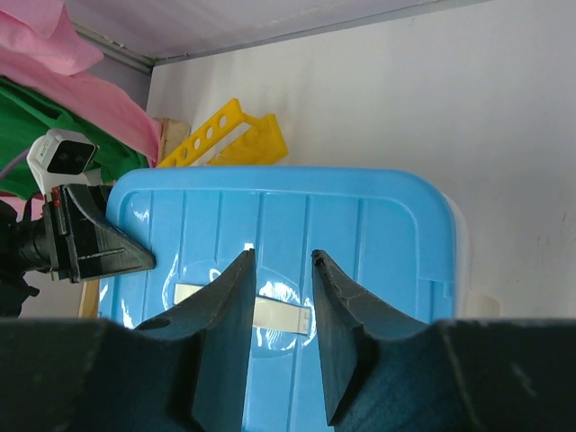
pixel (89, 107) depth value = 22.4 inches.
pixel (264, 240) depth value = 11.7 inches.
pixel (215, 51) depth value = 27.3 inches.
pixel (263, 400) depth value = 11.9 inches.
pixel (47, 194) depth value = 13.6 inches.
